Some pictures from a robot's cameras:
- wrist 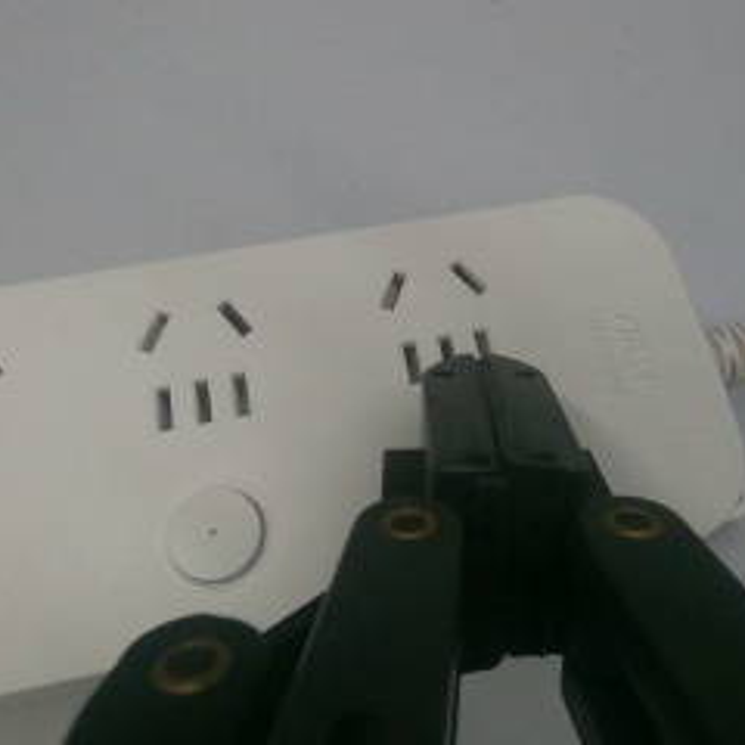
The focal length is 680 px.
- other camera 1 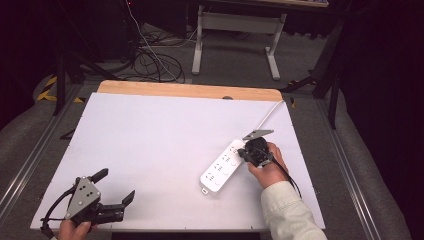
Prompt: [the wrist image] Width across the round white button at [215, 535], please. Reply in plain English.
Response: The width across the round white button at [215, 535] works out to 1.4 centimetres.

